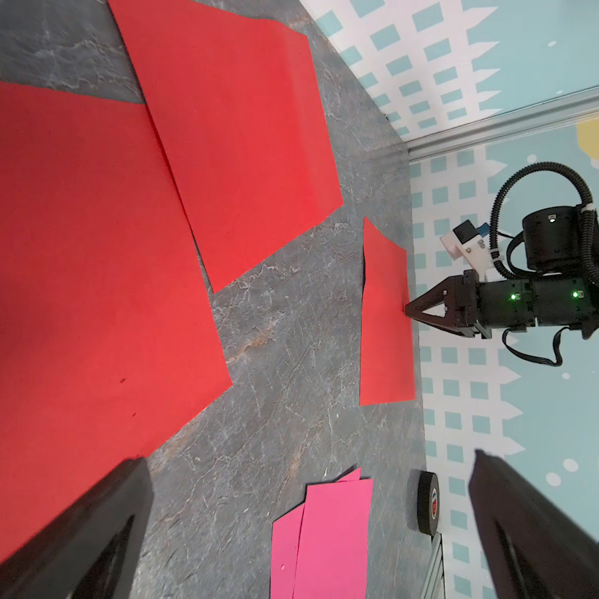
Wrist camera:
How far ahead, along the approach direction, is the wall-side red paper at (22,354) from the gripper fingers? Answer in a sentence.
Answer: The approach-axis offset between the TCP and the wall-side red paper at (22,354) is 0.03 m.
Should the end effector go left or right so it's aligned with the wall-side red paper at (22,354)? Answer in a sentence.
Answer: The wall-side red paper at (22,354) lies to the gripper's left.
